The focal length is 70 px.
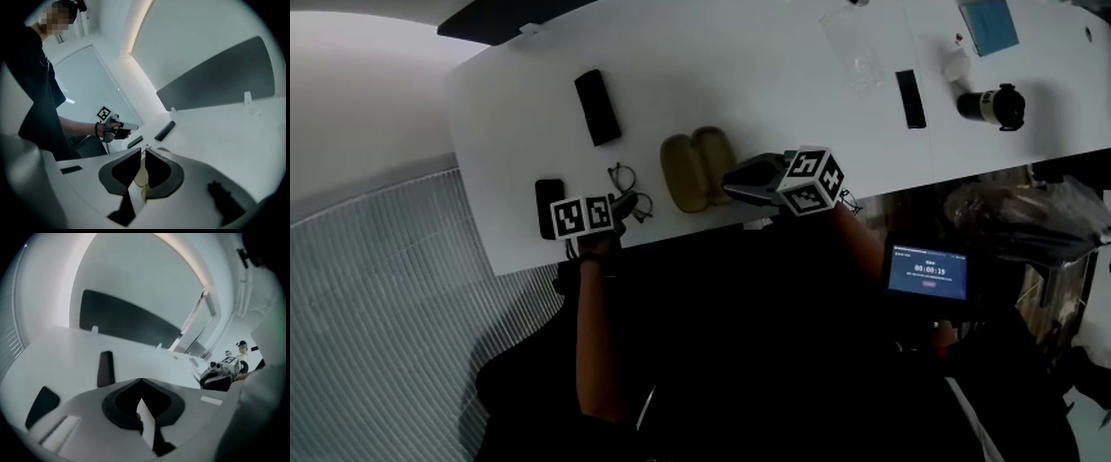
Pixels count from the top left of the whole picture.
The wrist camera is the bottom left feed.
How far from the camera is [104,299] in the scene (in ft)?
0.976

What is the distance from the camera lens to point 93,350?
0.296 m

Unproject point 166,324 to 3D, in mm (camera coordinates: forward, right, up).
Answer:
(508, 199, 172)

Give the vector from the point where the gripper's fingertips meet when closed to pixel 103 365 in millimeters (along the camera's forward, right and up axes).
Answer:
(131, -160, -21)

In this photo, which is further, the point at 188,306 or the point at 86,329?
the point at 188,306

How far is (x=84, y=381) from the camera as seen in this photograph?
174mm

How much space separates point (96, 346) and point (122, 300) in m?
0.289

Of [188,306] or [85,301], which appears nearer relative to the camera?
[85,301]

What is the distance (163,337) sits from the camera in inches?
22.79

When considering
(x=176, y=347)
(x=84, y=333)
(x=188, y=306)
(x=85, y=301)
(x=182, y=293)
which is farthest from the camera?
(x=176, y=347)

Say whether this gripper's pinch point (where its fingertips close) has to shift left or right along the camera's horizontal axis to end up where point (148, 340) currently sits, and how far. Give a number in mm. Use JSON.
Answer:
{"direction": "right", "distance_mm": 55}

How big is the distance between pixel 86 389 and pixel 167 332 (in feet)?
2.050

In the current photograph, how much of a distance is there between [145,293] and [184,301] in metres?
0.481

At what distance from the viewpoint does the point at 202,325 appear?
1.089m

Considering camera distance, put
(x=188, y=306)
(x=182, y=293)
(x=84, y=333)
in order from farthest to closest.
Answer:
(x=188, y=306) → (x=182, y=293) → (x=84, y=333)

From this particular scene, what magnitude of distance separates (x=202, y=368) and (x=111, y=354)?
1.272m

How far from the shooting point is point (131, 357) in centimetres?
38.6

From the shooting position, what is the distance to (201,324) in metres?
1.042

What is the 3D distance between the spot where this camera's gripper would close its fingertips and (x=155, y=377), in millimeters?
261

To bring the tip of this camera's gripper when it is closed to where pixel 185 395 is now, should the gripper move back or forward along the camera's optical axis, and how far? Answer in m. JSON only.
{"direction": "back", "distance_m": 0.065}

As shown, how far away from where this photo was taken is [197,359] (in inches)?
39.05

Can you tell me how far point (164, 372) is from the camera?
40.5cm

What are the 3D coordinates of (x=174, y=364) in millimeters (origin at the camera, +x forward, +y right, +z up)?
(541, 290, -160)

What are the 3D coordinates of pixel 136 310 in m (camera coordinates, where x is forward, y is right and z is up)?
(0.389, -0.031, 0.218)

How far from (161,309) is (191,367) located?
2.378ft

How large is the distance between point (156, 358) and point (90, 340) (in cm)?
46.0

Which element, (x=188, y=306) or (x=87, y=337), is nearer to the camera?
(x=87, y=337)
